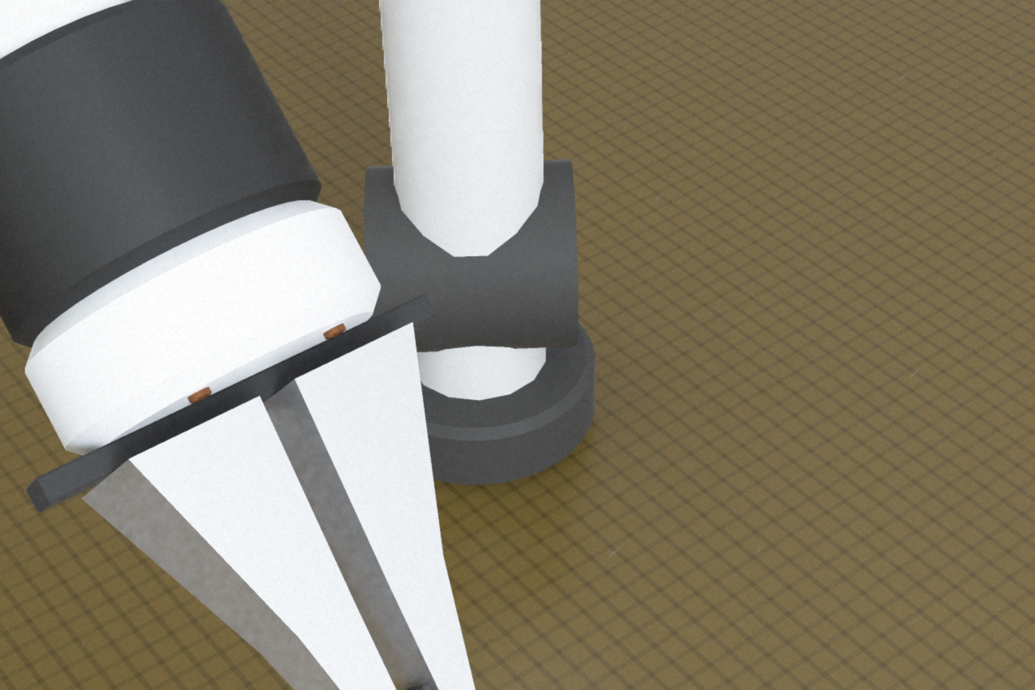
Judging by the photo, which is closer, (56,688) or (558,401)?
(56,688)

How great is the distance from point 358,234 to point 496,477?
0.207 meters

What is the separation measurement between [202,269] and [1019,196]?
28.44 inches

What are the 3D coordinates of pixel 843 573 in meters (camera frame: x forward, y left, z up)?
(0.819, -0.139, -0.098)

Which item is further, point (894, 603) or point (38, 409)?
point (38, 409)

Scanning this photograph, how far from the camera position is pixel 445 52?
735 millimetres

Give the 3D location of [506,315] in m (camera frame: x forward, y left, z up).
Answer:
(0.813, 0.005, 0.013)

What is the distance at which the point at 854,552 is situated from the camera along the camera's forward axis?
2.716 feet

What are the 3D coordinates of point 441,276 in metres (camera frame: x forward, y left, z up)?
(0.803, 0.032, 0.029)

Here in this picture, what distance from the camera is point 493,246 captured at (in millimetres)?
802

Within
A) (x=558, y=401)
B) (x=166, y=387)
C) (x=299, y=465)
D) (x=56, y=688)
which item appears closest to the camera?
(x=166, y=387)

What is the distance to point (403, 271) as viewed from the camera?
0.803m

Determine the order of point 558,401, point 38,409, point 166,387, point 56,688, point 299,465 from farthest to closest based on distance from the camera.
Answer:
point 38,409, point 558,401, point 56,688, point 299,465, point 166,387

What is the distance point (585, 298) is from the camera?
96.5cm

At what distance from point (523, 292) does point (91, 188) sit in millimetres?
434

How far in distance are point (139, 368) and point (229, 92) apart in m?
0.062

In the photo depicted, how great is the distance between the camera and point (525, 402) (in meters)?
0.854

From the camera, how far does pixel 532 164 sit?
0.791 meters

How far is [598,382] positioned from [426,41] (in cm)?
23.7

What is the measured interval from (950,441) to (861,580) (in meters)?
0.100

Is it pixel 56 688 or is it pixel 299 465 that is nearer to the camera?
pixel 299 465

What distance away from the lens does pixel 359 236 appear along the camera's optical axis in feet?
3.310

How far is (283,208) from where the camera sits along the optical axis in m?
0.399
